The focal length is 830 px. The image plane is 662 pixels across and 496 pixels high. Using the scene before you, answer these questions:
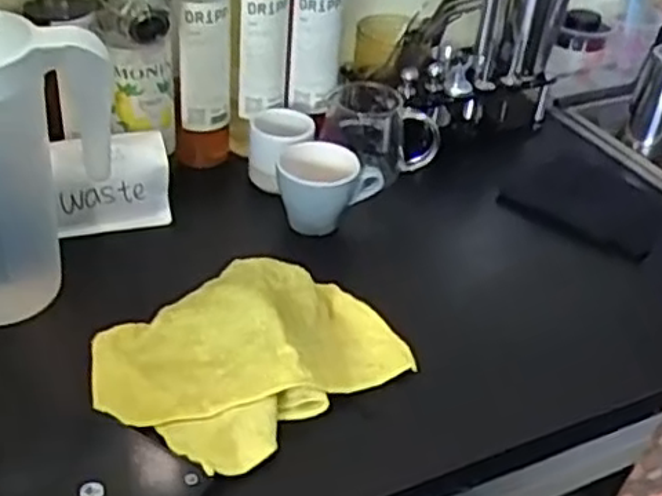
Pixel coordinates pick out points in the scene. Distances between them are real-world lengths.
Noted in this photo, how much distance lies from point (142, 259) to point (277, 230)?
0.16 meters

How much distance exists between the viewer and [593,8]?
3.823 ft

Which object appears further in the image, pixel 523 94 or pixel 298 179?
pixel 523 94

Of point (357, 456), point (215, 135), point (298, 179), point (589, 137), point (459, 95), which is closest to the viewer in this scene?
point (357, 456)

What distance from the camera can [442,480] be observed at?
619mm

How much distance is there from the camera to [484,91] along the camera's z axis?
39.77 inches

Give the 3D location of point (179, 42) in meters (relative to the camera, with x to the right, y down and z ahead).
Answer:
(-0.145, -0.198, 0.791)

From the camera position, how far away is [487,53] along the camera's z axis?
1038 mm

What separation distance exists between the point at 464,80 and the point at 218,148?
0.30 meters

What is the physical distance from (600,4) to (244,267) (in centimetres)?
74.3

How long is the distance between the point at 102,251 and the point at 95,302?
0.06 meters

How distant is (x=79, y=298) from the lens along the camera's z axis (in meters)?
0.73

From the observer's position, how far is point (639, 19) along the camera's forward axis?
1.15 metres

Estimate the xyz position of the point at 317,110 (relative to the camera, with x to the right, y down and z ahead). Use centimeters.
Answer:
(-1.5, -15.6, 94.0)

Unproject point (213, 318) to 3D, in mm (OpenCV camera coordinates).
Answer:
(-95, 57, 660)

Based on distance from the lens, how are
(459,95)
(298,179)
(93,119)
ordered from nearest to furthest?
1. (93,119)
2. (298,179)
3. (459,95)

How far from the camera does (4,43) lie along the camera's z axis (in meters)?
0.56

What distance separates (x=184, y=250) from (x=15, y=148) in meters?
0.24

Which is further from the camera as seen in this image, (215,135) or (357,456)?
(215,135)

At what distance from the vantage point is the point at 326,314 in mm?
717

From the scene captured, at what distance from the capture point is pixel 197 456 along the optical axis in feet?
1.89

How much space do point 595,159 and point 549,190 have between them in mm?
111
